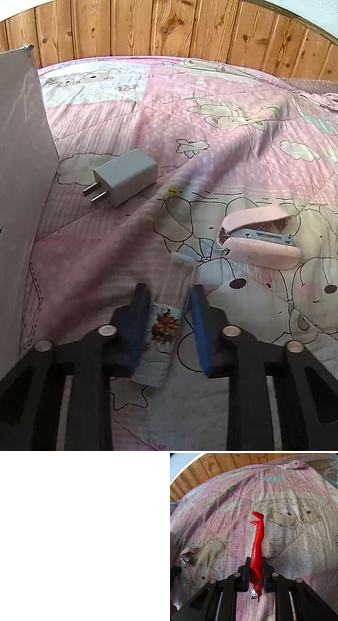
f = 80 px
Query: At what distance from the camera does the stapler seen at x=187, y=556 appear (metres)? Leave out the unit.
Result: 0.143
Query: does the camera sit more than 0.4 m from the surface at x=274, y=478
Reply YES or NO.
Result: NO
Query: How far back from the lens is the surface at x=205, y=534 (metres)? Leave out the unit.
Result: 0.175
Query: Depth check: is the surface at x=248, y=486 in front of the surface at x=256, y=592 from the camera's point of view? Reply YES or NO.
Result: NO
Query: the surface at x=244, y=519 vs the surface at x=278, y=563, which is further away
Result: surface at x=244, y=519
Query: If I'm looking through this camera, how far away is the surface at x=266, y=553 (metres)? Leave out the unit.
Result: 0.130
